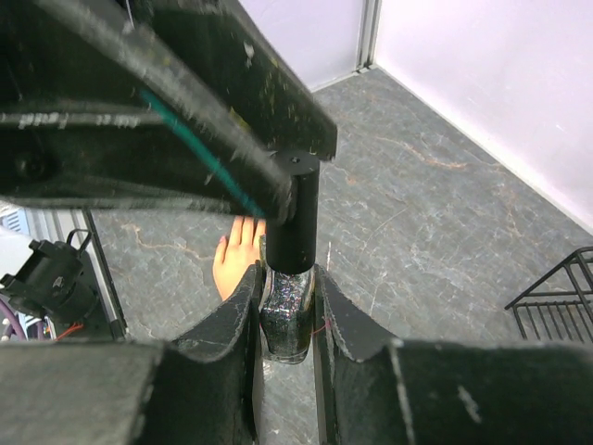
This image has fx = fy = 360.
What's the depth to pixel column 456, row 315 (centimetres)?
51.8 centimetres.
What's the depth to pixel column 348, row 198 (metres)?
0.644 metres.
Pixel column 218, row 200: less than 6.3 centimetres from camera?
No.
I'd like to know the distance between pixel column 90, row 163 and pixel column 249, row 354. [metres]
0.066 metres.
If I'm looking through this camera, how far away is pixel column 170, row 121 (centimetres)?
8.3 centimetres.
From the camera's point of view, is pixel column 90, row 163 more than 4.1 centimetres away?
Yes.
